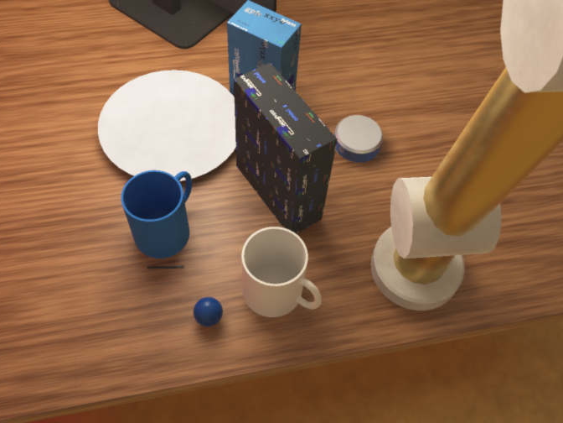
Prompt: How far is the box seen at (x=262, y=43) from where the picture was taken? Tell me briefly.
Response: About 0.983m from the camera.

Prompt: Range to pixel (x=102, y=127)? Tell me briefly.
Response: About 1.066m.

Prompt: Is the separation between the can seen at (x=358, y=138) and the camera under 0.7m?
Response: no

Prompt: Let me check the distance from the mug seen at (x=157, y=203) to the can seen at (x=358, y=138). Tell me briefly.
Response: Roughly 0.358m.

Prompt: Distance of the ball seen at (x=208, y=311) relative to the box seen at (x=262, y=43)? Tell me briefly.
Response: The distance is about 0.431m.

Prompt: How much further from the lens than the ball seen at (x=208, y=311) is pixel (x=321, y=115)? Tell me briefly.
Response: That's about 0.250m.

